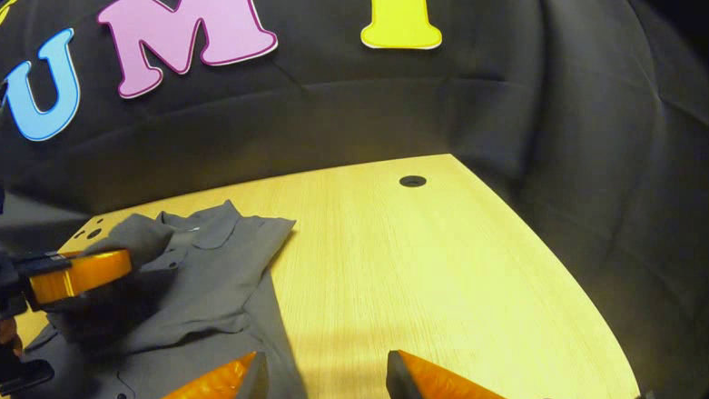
Along the camera's viewing axis, the wooden table at (461, 280) is 30.1 centimetres out.
Point (241, 347) sits 24.3 centimetres from the camera.
Straight-line distance, point (504, 224) to the wooden table at (461, 280): 14.1 centimetres.
The extra depth of point (149, 83) over point (489, 234) is 9.5 centimetres.
From where the picture was taken, point (546, 301) is about 24.4 centimetres away.
Of the two, point (504, 224) and point (517, 126), the one nearest the camera is point (504, 224).
The distance from the camera to point (140, 114) comes out to 50.7 centimetres.
